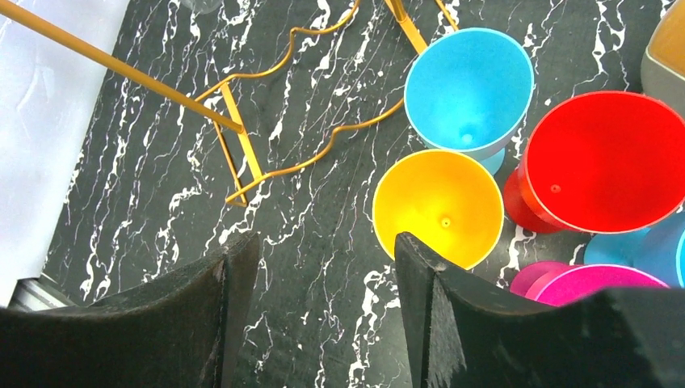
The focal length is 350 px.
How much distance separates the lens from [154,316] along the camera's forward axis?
6.7cm

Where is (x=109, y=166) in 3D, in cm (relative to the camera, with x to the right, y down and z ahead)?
(-39.2, -5.3, 58.2)

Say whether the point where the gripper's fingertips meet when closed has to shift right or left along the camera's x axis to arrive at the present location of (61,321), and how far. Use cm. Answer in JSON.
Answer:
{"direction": "left", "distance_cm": 2.8}

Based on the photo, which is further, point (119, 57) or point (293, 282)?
point (119, 57)

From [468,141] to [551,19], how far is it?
0.175m

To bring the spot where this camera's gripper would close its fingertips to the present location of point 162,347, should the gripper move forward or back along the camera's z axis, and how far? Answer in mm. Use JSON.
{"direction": "back", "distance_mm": 80}

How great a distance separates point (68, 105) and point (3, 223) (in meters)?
0.220

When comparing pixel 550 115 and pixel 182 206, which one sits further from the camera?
pixel 182 206

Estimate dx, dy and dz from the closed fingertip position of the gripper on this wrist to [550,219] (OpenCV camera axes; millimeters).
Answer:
(141, -4, 74)

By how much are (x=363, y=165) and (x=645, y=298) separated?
0.394 m

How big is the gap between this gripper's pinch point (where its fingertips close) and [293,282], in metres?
0.305

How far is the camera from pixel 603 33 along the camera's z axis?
353 mm

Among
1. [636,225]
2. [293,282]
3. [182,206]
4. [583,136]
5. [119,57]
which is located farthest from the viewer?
[119,57]

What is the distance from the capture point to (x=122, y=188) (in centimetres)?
56.4

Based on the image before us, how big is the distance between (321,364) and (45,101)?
608mm

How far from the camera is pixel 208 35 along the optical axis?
1.775ft

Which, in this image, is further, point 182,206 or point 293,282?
point 182,206

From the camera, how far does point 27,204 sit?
59.3 centimetres

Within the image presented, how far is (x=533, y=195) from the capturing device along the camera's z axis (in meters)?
0.212

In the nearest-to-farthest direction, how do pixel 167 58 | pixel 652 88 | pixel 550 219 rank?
1. pixel 550 219
2. pixel 652 88
3. pixel 167 58

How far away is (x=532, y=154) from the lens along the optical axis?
0.239 meters

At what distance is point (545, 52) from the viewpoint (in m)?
0.369

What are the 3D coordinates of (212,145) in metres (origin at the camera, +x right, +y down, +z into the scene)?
(-0.190, -0.075, 0.509)

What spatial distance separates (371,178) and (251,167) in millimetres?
146

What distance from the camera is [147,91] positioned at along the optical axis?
572 millimetres

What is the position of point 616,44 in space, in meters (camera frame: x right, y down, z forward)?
(0.275, -0.154, 0.347)

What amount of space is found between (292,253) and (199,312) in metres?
0.359
